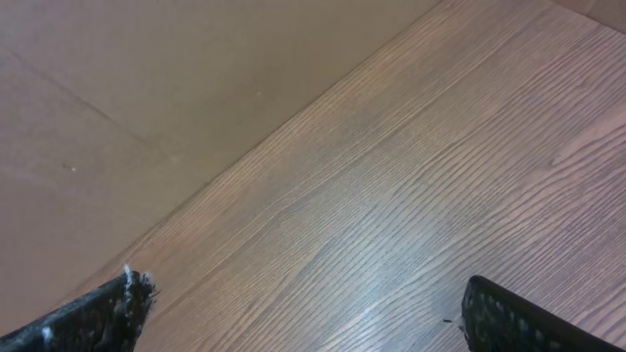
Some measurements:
| direct distance the spot at pixel x=88, y=20–the spot at pixel x=243, y=232 (mm) | 391 |
| the spot at pixel x=88, y=20 depth (mm) | 357 |
| the spot at pixel x=558, y=217–the spot at pixel x=246, y=148 distance (mm) | 537 |
| the spot at pixel x=282, y=333 → the spot at pixel x=88, y=243 length (mm) | 402 |
| the spot at pixel x=246, y=148 observed depth (mm) | 650 |
